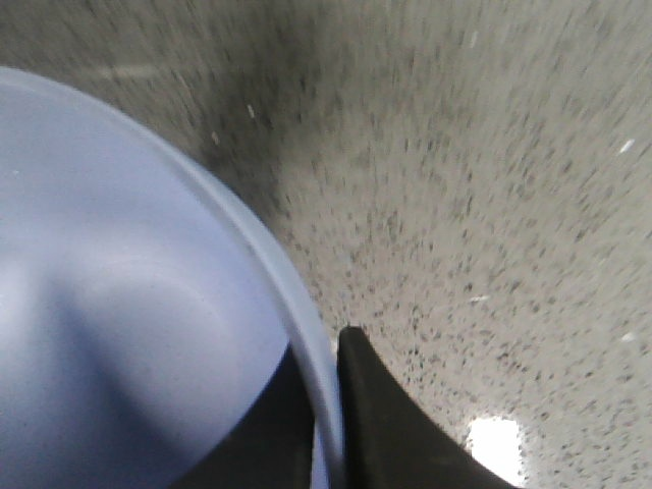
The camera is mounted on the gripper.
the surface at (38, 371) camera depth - 15.5 cm
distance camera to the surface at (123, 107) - 21.5 cm
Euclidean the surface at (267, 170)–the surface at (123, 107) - 6.8 cm
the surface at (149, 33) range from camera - 21.4 cm
